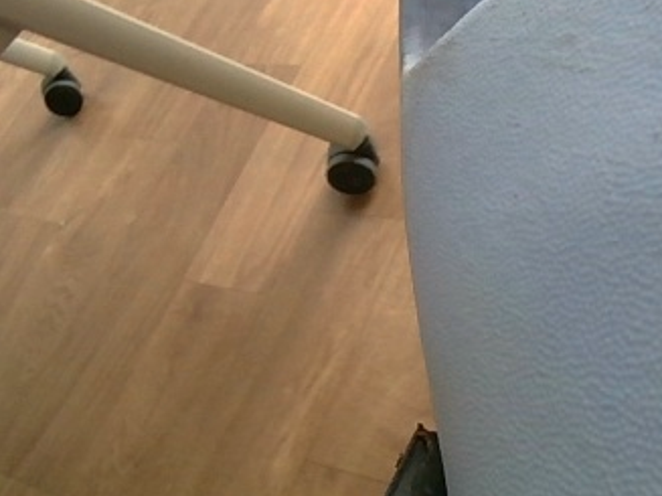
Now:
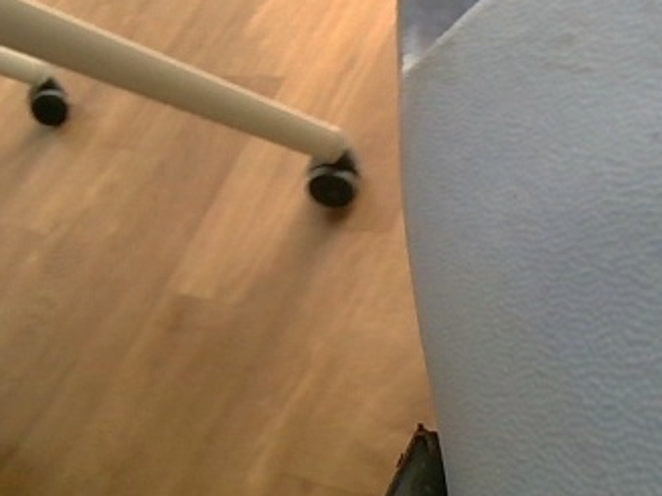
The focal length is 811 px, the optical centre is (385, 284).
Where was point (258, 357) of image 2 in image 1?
[279, 345]
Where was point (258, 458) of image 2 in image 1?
[282, 446]
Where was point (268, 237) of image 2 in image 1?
[287, 225]
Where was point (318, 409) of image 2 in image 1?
[342, 397]
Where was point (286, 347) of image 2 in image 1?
[308, 334]
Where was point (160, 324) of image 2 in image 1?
[180, 314]
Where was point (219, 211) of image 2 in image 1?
[237, 200]
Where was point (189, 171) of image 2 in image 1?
[206, 160]
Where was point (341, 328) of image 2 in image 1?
[363, 316]
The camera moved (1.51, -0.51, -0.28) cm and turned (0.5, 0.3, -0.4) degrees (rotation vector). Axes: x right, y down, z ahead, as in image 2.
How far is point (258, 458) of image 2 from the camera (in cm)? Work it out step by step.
Match in image 1: (282, 446)
Lens distortion: small
With the camera's turn undone = (282, 446) rotated by (-0.5, -0.3, 0.4) degrees = (276, 453)
Disparity in x = 276 − 258 = 18 px
Pixels from centre = 276 − 385 = -109 px
Depth = (focal length × move right − pixels from centre × move ahead) / disparity = (811 × 1.51 − (-109) × (-0.28)) / 18 = (1224.61 − 30.52) / 18 = 1194.09 / 18 = 66.3 cm
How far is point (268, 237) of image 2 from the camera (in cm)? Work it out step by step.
Match in image 1: (287, 225)
Lens distortion: small
With the camera's turn undone = (287, 225) rotated by (-0.5, -0.3, 0.4) degrees = (283, 231)
Disparity in x = 283 − 268 = 15 px
Pixels from centre = 283 − 385 = -102 px
Depth = (focal length × move right − pixels from centre × move ahead) / disparity = (811 × 1.51 − (-102) × (-0.28)) / 15 = (1224.61 − 28.56) / 15 = 1196.05 / 15 = 79.7 cm
